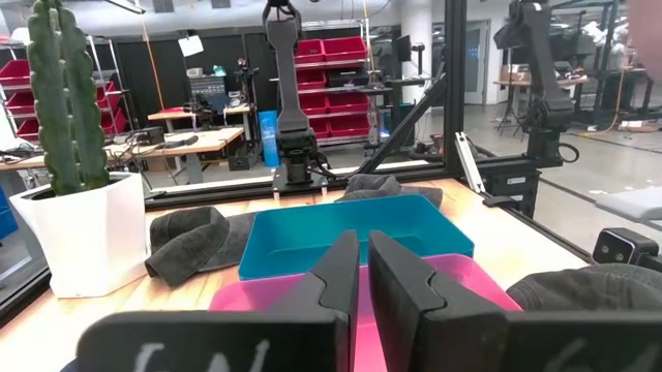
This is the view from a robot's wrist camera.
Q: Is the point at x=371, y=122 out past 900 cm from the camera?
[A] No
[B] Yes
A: A
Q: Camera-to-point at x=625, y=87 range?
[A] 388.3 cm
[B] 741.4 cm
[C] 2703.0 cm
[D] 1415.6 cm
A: A
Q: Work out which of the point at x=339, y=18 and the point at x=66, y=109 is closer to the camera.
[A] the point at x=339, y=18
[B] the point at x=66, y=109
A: B
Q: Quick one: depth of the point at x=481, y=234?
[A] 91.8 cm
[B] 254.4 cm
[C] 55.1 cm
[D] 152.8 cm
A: C
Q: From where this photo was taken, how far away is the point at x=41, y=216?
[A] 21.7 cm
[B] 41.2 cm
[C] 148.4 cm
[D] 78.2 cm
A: B
